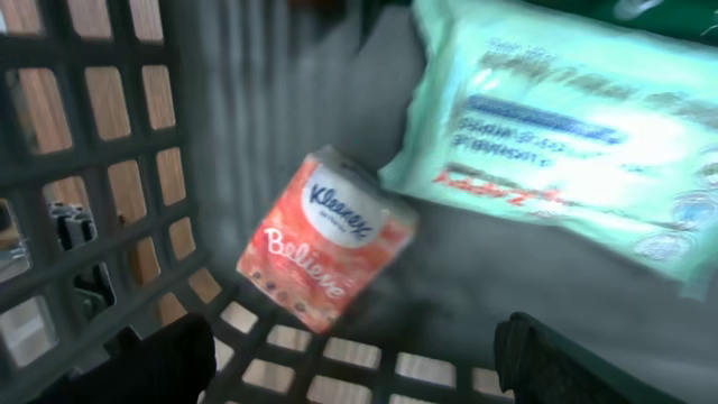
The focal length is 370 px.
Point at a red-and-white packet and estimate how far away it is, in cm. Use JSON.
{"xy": [334, 230], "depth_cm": 15.9}
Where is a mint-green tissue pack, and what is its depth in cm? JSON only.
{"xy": [562, 138], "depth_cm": 13.2}
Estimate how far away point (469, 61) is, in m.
0.13
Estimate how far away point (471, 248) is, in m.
0.17
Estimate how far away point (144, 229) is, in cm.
16.0
